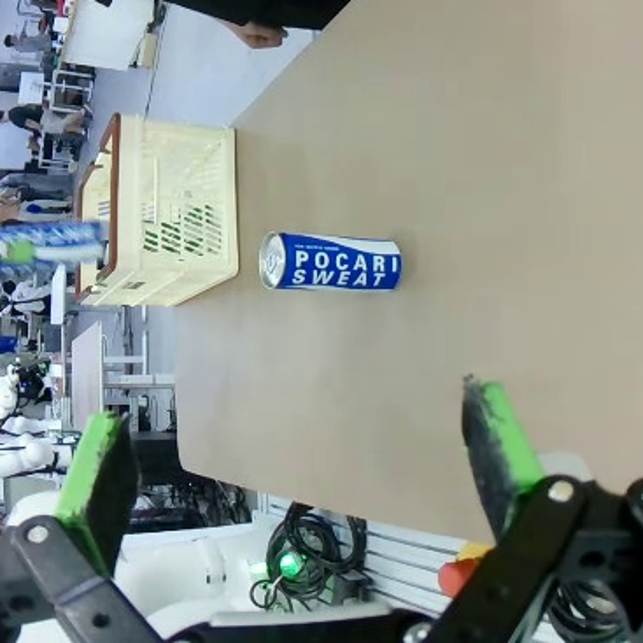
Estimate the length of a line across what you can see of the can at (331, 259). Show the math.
Real size ≈ 4.9 cm
Edges: (331, 237), (331, 289)
Apparent size = 289 - 237 = 52 px
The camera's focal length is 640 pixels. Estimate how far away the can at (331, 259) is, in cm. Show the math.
Distance = focal length * real size / apparent size = 640 * 4.9 / 52 = 60.3 cm
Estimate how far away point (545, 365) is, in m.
0.476
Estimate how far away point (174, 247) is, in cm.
86.6
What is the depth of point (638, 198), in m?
0.410
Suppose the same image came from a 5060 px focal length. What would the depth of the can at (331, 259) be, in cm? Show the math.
Distance = focal length * real size / apparent size = 5060 * 4.9 / 52 = 476.8 cm
